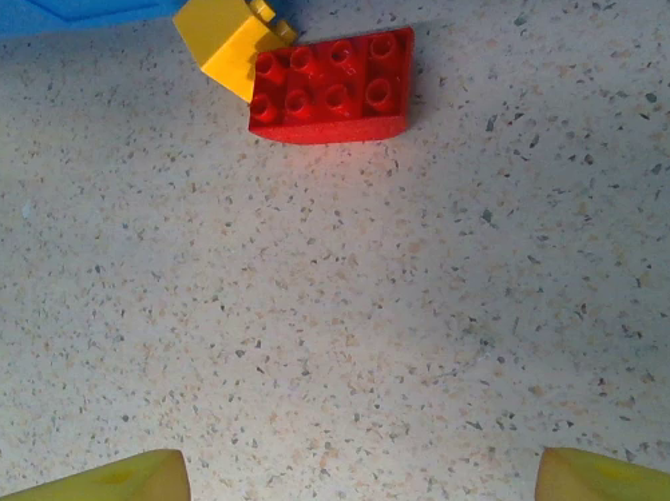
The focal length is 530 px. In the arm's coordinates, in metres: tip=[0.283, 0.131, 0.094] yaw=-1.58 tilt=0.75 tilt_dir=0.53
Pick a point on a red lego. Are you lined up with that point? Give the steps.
Red lego: pixel (341, 90)
Spot straight below the gripper: (474, 427)
Error right in the picture ≈ -0.034 m
Error up in the picture ≈ 0.113 m
Picture right, in the arm's axes = (cos(yaw), sin(yaw)) = (cos(-1.58), sin(-1.58)) = (-0.009, -1.000)
Picture up, in the arm's axes = (-sin(yaw), cos(yaw)) = (1.000, -0.009)
Move = error right × picture right + error up × picture up = -0.034 × (-0.009, -1.000) + 0.113 × (1.000, -0.009) = (0.113, 0.033) m
Goal = tip + move = (0.283, 0.131) + (0.113, 0.033) = (0.396, 0.164) m
Length of the move = √(0.113² + 0.033²) = 0.118 m
Lined up (within 0.02 m)? 0.118 ≥ 0.02, so no
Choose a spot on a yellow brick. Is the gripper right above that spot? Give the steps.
Yellow brick: pixel (225, 30)
Spot straight below the gripper: (474, 427)
Error right in the picture ≈ -0.078 m
Error up in the picture ≈ 0.143 m
Picture right, in the arm's axes = (cos(yaw), sin(yaw)) = (cos(-1.58), sin(-1.58)) = (-0.009, -1.000)
Picture up, in the arm's axes = (-sin(yaw), cos(yaw)) = (1.000, -0.009)
Move = error right × picture right + error up × picture up = -0.078 × (-0.009, -1.000) + 0.143 × (1.000, -0.009) = (0.144, 0.077) m
Goal = tip + move = (0.283, 0.131) + (0.144, 0.077) = (0.427, 0.208) m
Length of the move = √(0.144² + 0.077²) = 0.163 m
Lined up (within 0.02 m)? 0.163 ≥ 0.02, so no
